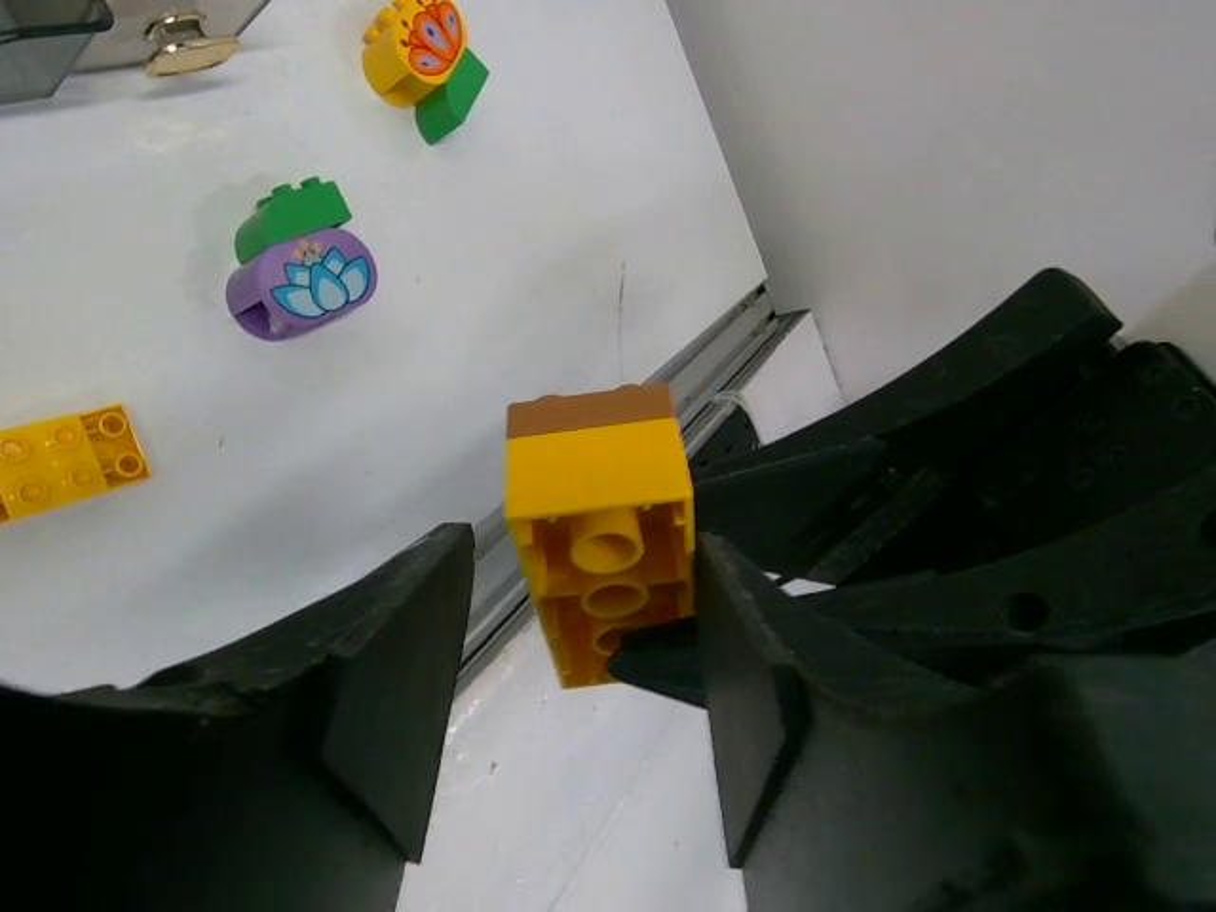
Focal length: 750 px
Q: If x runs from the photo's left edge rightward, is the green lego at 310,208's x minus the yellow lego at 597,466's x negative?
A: Yes
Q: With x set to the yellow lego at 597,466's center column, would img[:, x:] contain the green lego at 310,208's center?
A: No
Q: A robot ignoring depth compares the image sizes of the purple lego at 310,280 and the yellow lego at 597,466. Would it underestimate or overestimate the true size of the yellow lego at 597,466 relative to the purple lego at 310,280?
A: Overestimate
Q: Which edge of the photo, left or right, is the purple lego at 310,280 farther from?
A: Right
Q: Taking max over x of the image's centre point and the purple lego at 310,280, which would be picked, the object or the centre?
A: The centre
